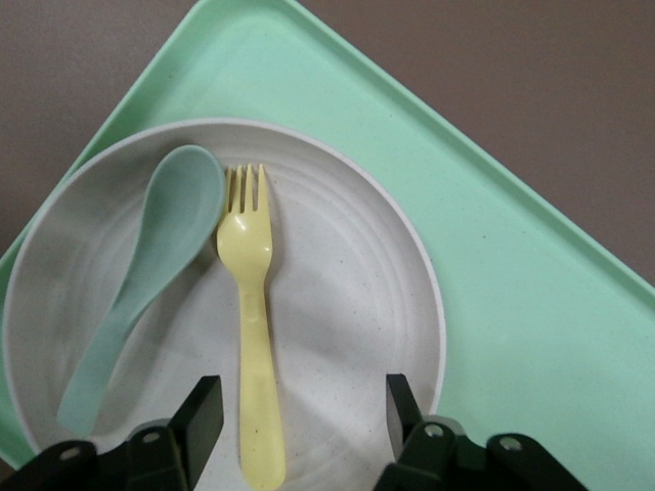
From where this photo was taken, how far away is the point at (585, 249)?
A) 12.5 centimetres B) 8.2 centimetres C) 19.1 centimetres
C

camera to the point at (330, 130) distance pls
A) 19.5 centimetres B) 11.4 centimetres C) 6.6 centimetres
A

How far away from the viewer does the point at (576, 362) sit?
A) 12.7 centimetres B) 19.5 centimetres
B

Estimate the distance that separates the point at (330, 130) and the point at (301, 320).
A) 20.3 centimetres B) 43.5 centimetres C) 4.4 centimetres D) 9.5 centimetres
D

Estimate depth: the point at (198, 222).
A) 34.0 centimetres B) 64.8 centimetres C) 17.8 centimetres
C

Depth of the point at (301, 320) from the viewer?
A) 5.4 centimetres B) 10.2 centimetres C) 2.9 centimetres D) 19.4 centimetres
D

